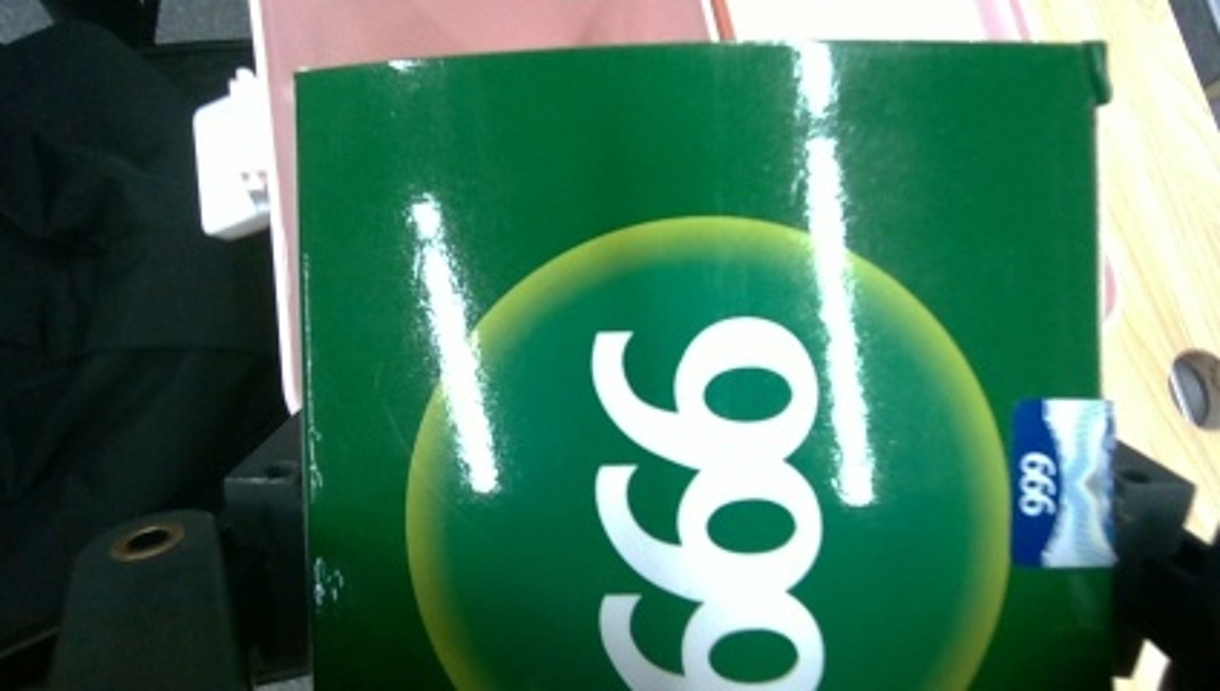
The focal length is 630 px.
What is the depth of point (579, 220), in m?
0.06
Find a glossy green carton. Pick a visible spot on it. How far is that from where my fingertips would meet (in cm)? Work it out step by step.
Where the fingertips would meet: at (658, 381), depth ~ 11.2 cm
Glossy green carton: at (709, 424), depth ~ 6.2 cm
Ahead = object depth - fingertip depth = 6.2 - 11.2 = -5.0 cm
Right of the fingertips ~ 0.1 cm
Down from the fingertips ~ 0.1 cm
Straight-line distance = sqrt(ahead**2 + right**2 + down**2) = sqrt((-5.0)**2 + 0.1**2 + 0.1**2) = 5.0 cm
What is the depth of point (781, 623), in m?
0.06
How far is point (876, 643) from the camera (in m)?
0.06
